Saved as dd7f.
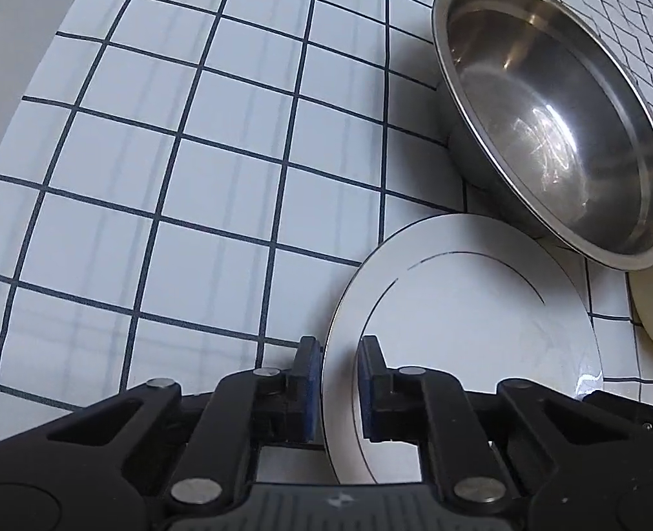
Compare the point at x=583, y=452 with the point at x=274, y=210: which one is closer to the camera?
the point at x=583, y=452
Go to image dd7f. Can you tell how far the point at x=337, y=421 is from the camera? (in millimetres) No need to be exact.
168 millimetres
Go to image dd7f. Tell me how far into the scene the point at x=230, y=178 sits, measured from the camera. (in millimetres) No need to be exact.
196 millimetres
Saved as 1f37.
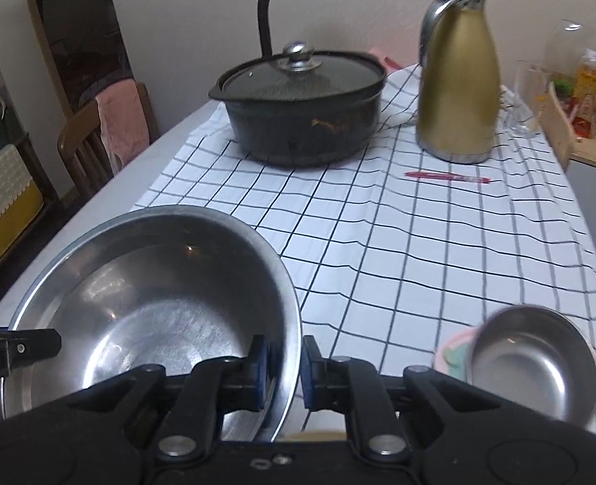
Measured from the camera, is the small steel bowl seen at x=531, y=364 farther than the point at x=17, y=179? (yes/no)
no
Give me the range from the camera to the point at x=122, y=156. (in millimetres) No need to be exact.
1053 millimetres
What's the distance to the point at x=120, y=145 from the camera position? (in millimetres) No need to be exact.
1042 millimetres
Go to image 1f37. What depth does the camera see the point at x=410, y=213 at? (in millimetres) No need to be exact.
451 millimetres
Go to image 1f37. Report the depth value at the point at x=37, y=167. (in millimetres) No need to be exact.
1595 millimetres
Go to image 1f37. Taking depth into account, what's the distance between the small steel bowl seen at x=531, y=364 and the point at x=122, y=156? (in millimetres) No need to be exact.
1186 millimetres
